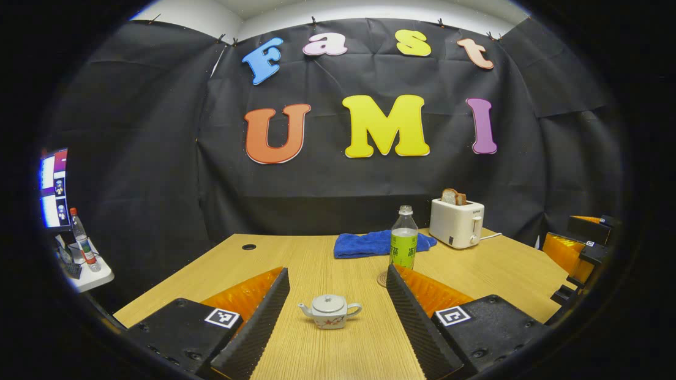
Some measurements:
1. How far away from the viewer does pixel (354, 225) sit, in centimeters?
It's about 76.0 centimeters away.
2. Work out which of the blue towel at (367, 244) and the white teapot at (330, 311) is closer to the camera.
the white teapot
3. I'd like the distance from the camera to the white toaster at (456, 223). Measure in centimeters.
52.0 centimeters or so.
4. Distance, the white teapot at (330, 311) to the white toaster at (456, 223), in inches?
It comes to 18.8 inches.
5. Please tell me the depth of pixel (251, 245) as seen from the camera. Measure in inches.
Estimated at 25.6 inches.
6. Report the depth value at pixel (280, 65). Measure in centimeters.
About 78.2 centimeters.
